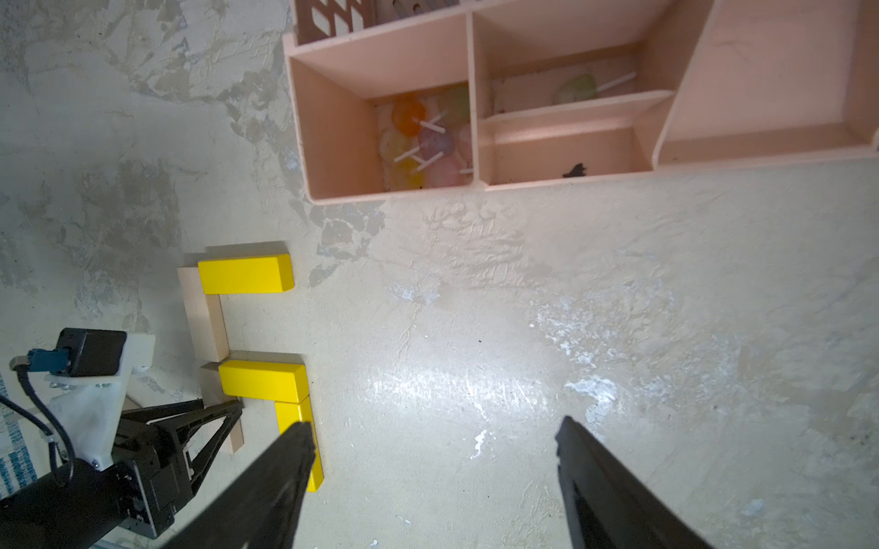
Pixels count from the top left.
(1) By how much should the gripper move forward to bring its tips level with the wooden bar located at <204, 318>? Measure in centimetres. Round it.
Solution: Around 19 centimetres to go.
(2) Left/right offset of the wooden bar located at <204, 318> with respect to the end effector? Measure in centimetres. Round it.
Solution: That's 23 centimetres left.
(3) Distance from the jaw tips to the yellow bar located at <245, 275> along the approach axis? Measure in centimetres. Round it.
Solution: 18 centimetres from the fingertips.
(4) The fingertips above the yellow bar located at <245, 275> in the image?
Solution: No.
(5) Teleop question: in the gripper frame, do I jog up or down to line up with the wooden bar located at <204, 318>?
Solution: Go down.
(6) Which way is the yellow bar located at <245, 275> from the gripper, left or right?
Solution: Left for the yellow bar located at <245, 275>.
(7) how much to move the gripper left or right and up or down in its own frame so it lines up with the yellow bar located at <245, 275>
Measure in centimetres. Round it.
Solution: Move 17 centimetres left and 4 centimetres down.
